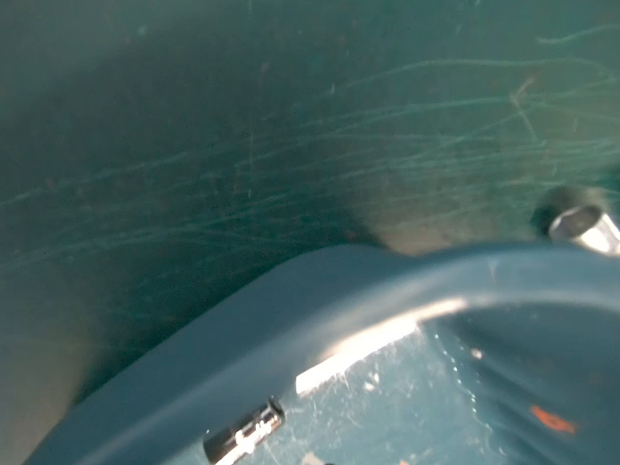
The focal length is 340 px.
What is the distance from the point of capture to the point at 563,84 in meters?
0.108

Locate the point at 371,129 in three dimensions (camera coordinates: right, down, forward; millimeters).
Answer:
(15, -25, 97)

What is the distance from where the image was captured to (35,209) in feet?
0.260

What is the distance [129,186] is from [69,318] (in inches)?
1.60

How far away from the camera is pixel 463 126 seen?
0.103 metres

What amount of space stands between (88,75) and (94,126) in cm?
1.1

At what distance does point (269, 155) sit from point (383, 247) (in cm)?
4.1

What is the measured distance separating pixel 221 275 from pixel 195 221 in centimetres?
1.6

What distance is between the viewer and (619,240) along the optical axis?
4.74 inches

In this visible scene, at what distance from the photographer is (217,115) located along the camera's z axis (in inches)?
3.40

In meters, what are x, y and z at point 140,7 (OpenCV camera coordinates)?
(-0.040, -0.049, 0.078)

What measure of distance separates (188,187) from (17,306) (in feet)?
0.191

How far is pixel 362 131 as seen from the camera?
0.317ft

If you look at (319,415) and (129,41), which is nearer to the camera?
(129,41)

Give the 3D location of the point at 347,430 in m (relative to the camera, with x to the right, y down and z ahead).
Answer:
(0.012, 0.064, 0.115)

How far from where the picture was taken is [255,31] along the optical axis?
85 millimetres

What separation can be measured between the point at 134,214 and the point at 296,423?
8.1cm

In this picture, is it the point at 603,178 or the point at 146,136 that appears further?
the point at 603,178

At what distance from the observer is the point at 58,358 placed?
0.287ft

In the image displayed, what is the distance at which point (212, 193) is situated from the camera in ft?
0.295
